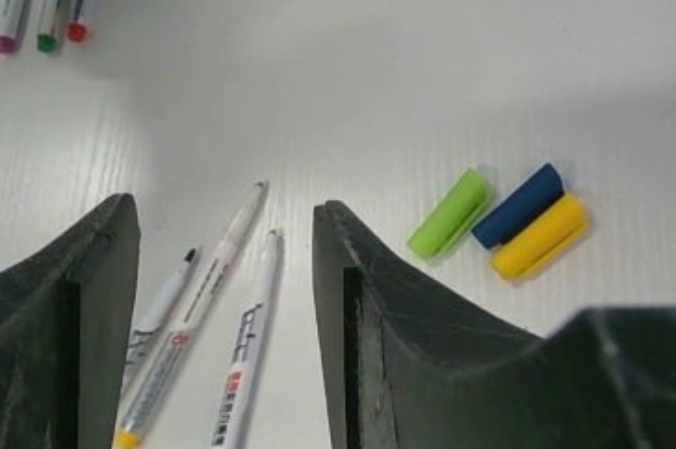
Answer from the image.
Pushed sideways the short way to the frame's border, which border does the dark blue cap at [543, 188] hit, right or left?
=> right
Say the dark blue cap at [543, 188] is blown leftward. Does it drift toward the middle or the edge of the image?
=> the middle
